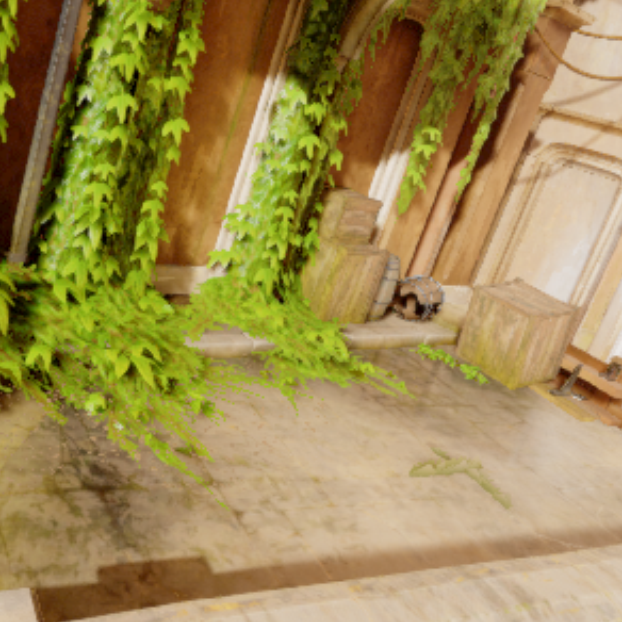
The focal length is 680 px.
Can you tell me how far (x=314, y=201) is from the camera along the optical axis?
8114mm

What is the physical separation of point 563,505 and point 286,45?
16.4ft

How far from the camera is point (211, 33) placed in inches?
251

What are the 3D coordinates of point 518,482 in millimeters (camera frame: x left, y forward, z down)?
(-1731, 6618, 1443)

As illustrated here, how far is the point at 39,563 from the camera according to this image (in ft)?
11.9

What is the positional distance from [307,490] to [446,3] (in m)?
5.57

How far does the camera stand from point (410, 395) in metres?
7.54

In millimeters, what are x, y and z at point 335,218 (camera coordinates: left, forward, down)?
(-231, 8069, -1122)

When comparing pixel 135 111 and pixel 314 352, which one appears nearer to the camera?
pixel 135 111

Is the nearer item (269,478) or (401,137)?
(269,478)

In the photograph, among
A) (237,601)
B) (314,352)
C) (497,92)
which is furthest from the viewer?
(497,92)

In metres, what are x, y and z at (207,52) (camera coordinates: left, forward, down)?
(1.04, 6.43, -2.58)

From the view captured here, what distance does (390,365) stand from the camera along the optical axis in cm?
821

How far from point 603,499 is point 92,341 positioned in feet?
15.7

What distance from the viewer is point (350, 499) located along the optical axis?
534 cm

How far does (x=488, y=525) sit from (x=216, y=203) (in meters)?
4.01

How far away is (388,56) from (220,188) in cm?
271

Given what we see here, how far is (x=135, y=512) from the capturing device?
4.28 metres

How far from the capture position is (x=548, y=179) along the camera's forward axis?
1352 centimetres

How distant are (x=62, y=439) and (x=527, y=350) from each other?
577 cm

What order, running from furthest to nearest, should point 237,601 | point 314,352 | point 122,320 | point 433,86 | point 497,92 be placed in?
point 497,92 > point 433,86 > point 314,352 > point 122,320 > point 237,601

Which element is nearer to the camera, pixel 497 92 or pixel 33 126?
pixel 33 126

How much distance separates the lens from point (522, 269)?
14.0 meters
